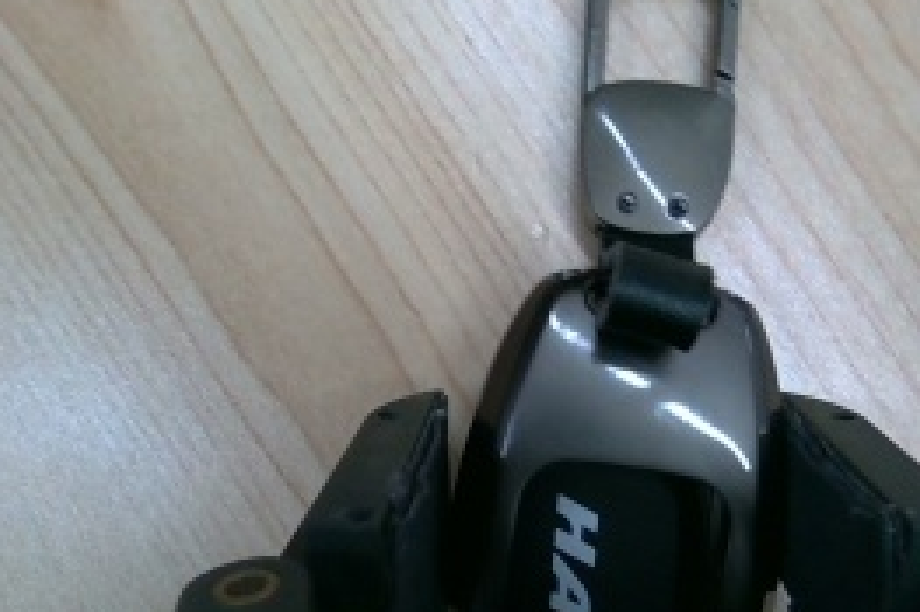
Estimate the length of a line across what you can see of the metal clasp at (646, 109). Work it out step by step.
Real span ~ 2.0 cm
Edges: (586, 106), (733, 114)
Span in the image = sqrt((733 - 586)**2 + (114 - 106)**2) = 147 px
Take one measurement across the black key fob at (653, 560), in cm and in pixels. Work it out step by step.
Real span ~ 3.6 cm
Edges: (449, 543), (773, 571)
Span in the image = sqrt((773 - 449)**2 + (571 - 543)**2) = 325 px
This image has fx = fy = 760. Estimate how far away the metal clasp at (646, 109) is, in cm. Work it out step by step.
Depth = focal length * real span / span in the image = 760 * 2.0 / 147 = 10.3 cm
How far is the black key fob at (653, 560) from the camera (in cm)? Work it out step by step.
Depth = focal length * real span / span in the image = 760 * 3.6 / 325 = 8.4 cm
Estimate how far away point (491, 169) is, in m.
0.110
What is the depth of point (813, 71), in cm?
10.9
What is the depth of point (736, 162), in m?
0.109
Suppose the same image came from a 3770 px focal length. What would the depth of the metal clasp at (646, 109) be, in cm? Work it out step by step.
Depth = focal length * real span / span in the image = 3770 * 2.0 / 147 = 51.3 cm
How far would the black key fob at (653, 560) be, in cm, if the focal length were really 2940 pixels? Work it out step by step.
Depth = focal length * real span / span in the image = 2940 * 3.6 / 325 = 32.6 cm
